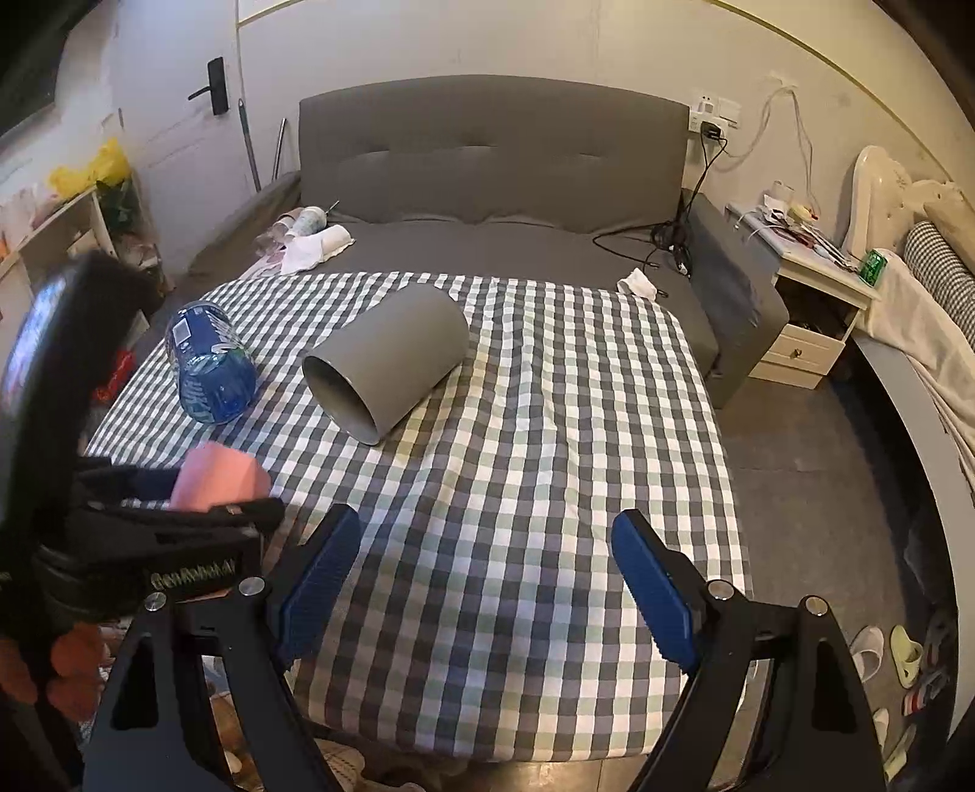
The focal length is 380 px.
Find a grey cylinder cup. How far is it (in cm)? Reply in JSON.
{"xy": [377, 367], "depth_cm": 20.3}
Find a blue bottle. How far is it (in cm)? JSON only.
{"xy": [208, 356], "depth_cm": 20.8}
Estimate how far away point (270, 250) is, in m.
0.892
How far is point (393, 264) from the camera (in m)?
0.815
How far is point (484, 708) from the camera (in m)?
0.138
